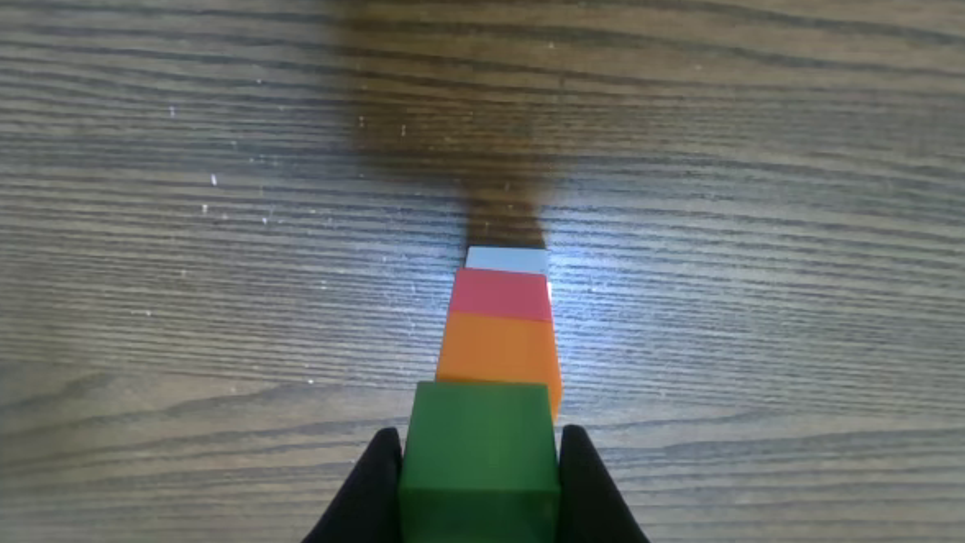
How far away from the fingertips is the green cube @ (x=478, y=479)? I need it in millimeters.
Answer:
The fingertips are 15 mm from the green cube @ (x=478, y=479).
